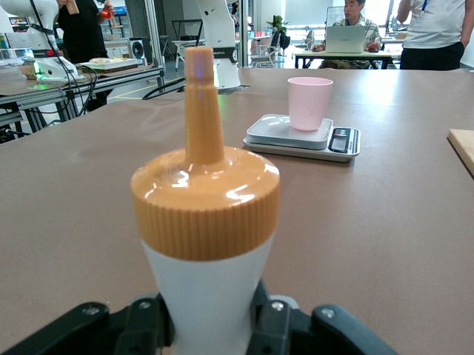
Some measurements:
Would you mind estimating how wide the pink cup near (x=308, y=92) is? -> 65 mm
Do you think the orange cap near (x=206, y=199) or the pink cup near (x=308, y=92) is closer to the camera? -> the orange cap
